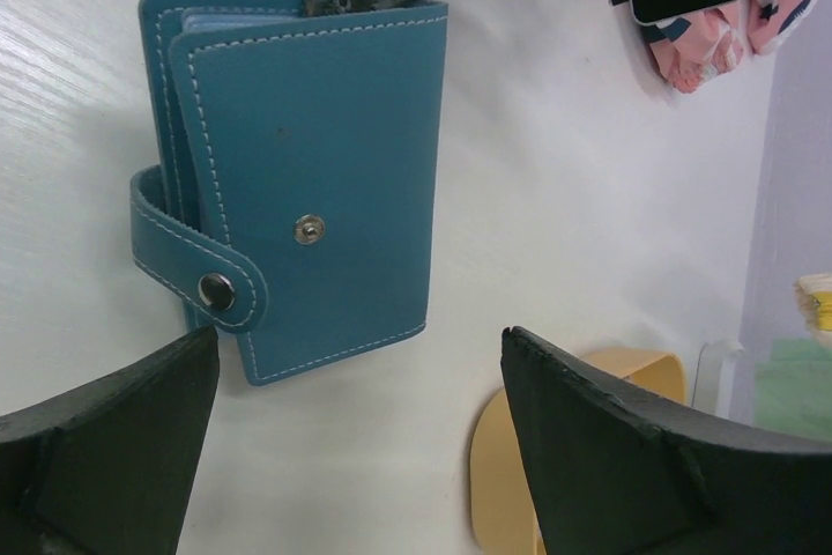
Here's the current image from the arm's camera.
fingertips to the teal card holder at (x=282, y=201) under 2 cm? Answer in JSON. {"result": false}
